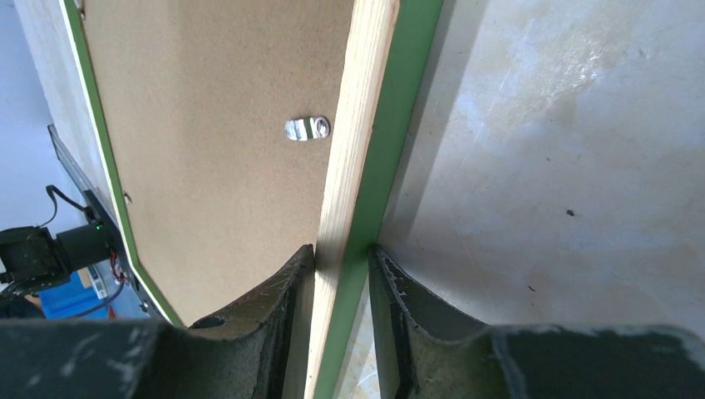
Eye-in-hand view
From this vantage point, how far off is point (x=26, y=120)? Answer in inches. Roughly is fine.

26 in

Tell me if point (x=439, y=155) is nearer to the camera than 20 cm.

yes

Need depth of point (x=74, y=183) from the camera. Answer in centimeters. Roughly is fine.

68 cm

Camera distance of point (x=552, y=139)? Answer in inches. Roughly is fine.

4 in

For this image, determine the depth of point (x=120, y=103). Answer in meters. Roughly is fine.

0.29 m

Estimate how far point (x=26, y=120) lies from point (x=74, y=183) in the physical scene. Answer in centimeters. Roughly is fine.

14 cm

